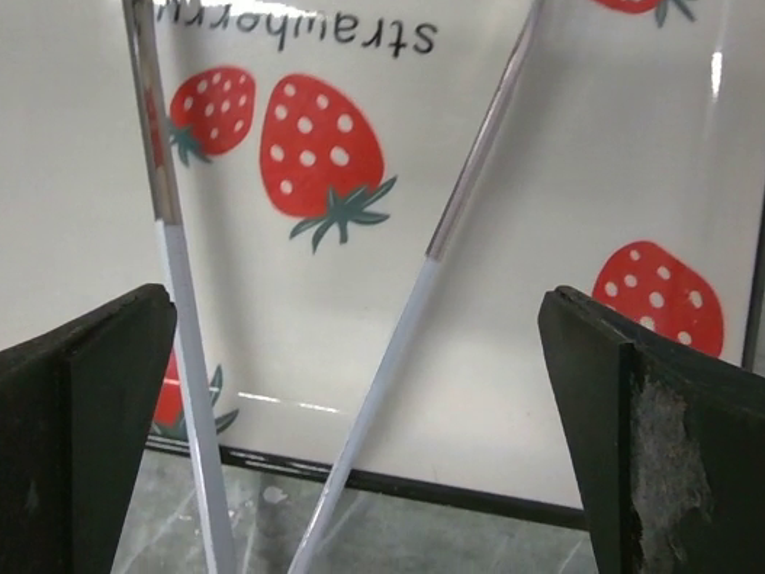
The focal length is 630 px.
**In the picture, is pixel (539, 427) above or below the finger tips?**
below

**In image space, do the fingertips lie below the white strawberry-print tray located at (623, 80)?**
yes

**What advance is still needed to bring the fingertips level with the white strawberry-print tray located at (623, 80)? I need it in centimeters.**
10.5

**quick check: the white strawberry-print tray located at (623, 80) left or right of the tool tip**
right

